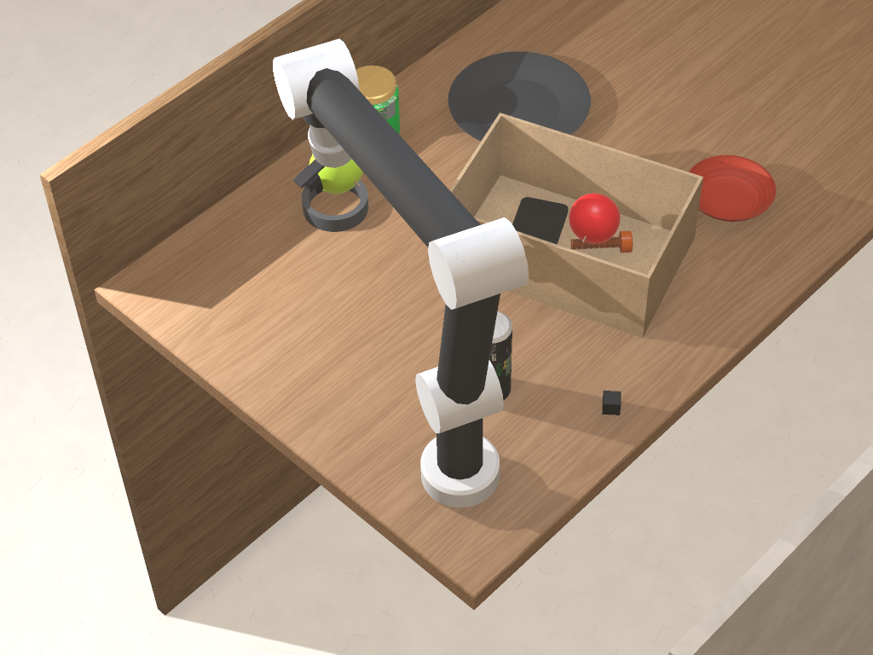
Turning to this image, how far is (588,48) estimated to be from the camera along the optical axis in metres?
2.70

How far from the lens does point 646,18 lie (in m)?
2.74

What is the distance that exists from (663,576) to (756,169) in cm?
92.8

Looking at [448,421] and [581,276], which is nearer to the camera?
[448,421]

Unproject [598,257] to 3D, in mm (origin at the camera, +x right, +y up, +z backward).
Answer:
(223, 97, -2421)

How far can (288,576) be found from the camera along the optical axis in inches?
123.92

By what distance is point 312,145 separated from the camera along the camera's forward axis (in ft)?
7.17

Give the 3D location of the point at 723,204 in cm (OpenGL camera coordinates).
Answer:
(40.6, 17.5, -248.0)

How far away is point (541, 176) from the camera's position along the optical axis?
8.162 ft

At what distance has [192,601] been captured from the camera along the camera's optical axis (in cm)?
311.8

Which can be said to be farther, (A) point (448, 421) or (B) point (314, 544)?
(B) point (314, 544)

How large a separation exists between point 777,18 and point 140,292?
3.576 feet

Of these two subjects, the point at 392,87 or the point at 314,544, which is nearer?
the point at 392,87

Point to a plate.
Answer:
(519, 93)

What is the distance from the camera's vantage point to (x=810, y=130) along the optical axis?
257.7 cm

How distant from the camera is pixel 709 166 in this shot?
2.51 m

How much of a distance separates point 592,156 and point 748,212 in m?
0.24

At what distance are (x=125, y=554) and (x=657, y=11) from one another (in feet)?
4.46

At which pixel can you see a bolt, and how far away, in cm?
[614, 241], 241.2 cm
